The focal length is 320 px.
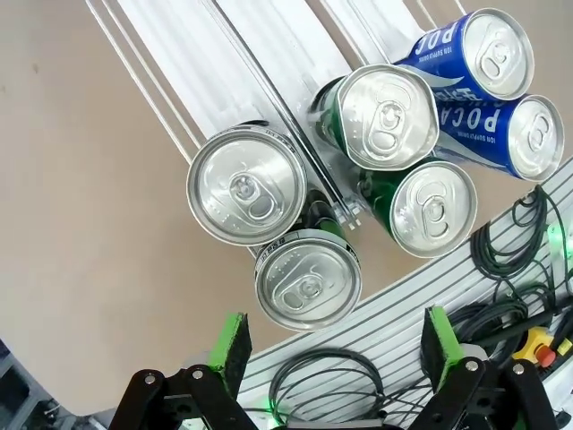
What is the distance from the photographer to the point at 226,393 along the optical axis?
88mm

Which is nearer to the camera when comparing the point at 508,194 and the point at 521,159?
the point at 521,159

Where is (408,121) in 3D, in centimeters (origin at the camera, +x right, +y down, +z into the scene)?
(5.7, -4.5, 13.9)

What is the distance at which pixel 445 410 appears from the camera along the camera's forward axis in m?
0.07

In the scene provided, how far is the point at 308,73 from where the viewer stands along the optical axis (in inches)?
10.03

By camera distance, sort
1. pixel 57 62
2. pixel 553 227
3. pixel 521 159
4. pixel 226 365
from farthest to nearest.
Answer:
pixel 553 227, pixel 57 62, pixel 521 159, pixel 226 365

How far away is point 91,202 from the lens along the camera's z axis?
29.3 cm

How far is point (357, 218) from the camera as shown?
0.30 meters

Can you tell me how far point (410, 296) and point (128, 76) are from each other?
1.650 ft

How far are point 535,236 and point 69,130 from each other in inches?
27.83

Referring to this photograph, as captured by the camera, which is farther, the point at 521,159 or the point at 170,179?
the point at 170,179

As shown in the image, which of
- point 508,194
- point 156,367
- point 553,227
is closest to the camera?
point 508,194

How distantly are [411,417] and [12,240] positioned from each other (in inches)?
31.30

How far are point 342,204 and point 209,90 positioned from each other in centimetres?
15.6

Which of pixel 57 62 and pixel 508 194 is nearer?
pixel 57 62

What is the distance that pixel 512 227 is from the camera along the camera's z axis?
1.501ft

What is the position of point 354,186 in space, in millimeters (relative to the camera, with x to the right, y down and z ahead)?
(62, -28, 285)

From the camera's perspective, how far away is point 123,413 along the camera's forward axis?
0.08 meters

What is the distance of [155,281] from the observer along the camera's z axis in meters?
0.32

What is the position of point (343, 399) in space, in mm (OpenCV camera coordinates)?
(114, 357, 562)

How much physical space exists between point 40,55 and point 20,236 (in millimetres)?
216

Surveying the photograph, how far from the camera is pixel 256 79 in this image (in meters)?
0.26

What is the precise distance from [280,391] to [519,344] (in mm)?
500
